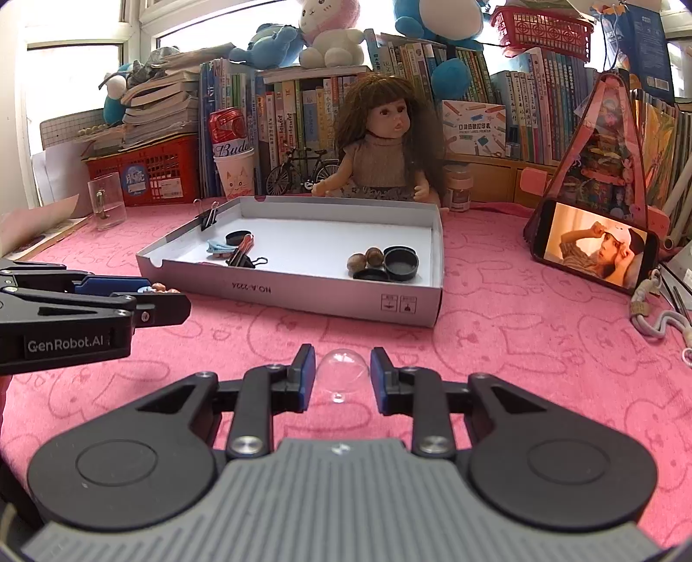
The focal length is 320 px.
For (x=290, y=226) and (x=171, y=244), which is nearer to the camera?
(x=171, y=244)

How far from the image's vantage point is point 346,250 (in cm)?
36.7

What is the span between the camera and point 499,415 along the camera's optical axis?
0.207 ft

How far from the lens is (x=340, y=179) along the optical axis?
0.499 m

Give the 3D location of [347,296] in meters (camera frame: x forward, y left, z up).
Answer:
(0.244, -0.003, -0.016)

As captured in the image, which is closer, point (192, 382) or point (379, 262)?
point (192, 382)

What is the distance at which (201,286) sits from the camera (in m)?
0.280

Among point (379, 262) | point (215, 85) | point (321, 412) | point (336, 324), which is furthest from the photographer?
point (215, 85)

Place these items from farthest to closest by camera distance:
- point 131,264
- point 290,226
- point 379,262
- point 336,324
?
point 290,226, point 131,264, point 379,262, point 336,324

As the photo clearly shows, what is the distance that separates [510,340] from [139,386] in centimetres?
27.4

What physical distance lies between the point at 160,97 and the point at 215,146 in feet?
0.672

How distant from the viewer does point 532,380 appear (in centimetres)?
18.2

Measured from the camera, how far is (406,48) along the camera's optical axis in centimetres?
49.7

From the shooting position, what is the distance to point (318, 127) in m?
0.585

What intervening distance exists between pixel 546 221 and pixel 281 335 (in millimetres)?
325

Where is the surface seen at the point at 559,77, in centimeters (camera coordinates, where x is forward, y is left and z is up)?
(41.7, -41.0, 37.4)

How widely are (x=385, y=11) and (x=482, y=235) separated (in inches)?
21.77

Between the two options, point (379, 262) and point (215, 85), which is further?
point (215, 85)

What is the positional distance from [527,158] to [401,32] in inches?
13.16

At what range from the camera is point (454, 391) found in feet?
0.284

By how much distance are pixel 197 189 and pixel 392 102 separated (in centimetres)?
44.8

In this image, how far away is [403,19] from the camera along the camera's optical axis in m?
0.447

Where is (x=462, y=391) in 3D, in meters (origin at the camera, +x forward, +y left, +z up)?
(0.086, -0.035, -0.034)
